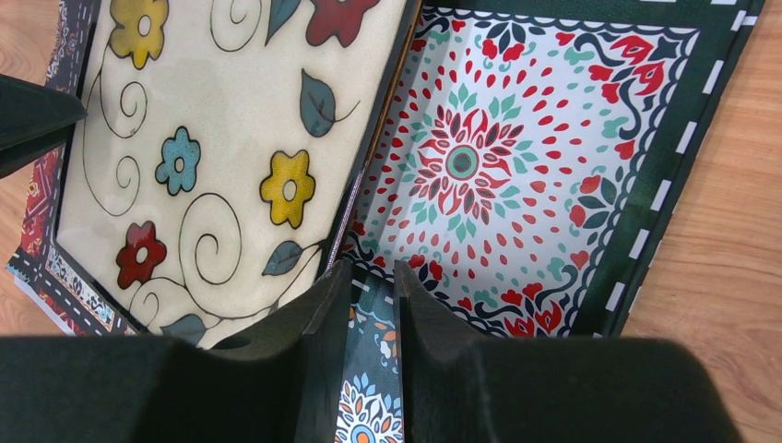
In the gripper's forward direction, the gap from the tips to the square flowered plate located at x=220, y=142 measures 69 millimeters.
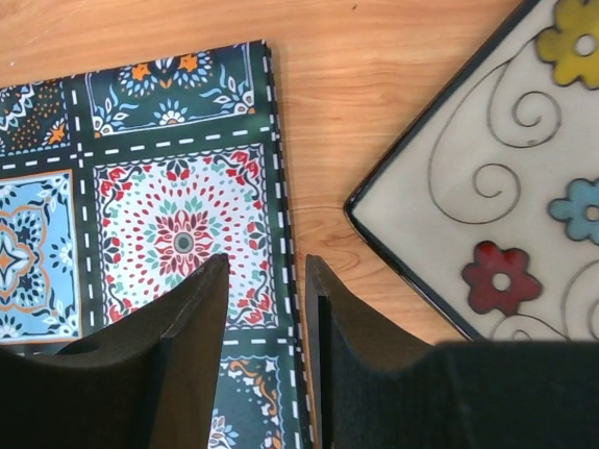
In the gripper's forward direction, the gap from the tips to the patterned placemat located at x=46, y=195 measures 101 millimeters.
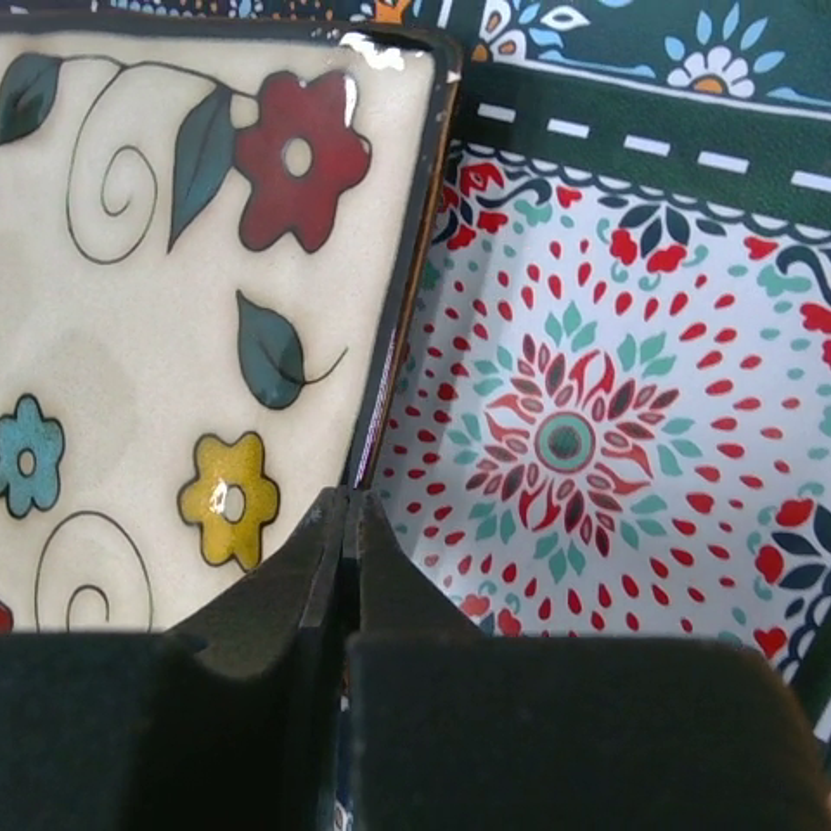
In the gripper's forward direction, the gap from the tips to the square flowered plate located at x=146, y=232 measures 75 millimeters.
